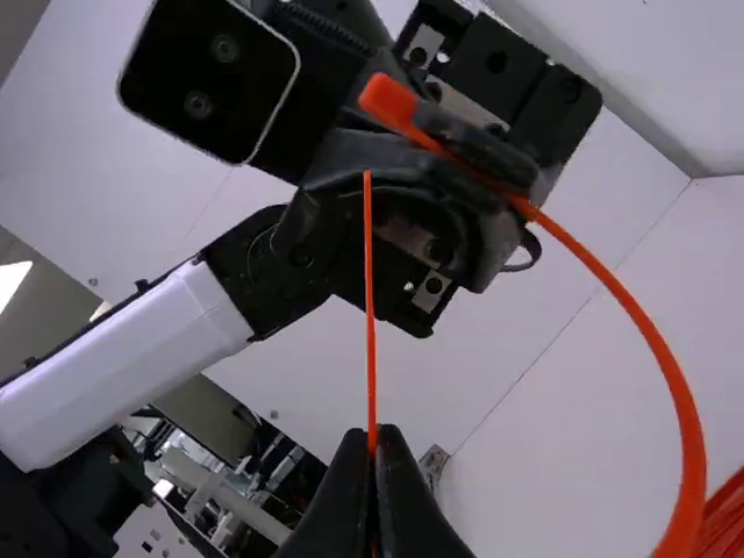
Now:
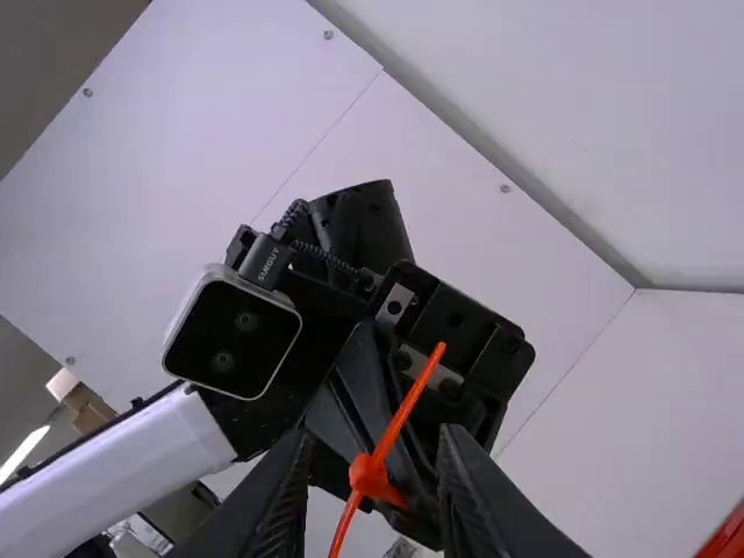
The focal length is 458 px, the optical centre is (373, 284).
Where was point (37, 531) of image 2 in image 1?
[41, 421]
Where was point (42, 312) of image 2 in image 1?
[58, 231]
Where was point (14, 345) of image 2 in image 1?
[55, 282]
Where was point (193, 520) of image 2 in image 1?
[234, 436]
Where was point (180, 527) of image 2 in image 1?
[224, 444]
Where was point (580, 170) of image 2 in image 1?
[635, 35]
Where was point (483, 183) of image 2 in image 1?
hidden
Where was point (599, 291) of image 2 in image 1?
[648, 184]
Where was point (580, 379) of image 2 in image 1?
[624, 280]
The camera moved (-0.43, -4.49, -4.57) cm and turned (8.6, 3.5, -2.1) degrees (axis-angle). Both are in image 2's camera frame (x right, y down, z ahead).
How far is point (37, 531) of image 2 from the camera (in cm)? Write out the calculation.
Same point in image 1: (41, 421)
Lens distortion: small
Corrected for the turn = (41, 421) rotated by (-8.6, -3.5, 2.1) degrees = (-32, 495)
Parallax in x = -32 - 37 = -69 px
Pixels from centre = -32 - 373 = -405 px
Depth = (focal length · move right - pixels from centre · move ahead) / parallax = (458 · (-0.43) - (-405) · (-4.57)) / (-69) = (-196.94 - 1850.85) / (-69) = -2047.79 / (-69) = 29.7 cm
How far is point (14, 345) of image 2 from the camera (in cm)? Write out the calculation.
Same point in image 1: (55, 282)
Lens distortion: small
Corrected for the turn = (55, 282) rotated by (-8.6, -3.5, 2.1) degrees = (7, 340)
Parallax in x = 7 - 14 = -7 px, too small to triangulate
Depth by eye ≈ 280.2 cm
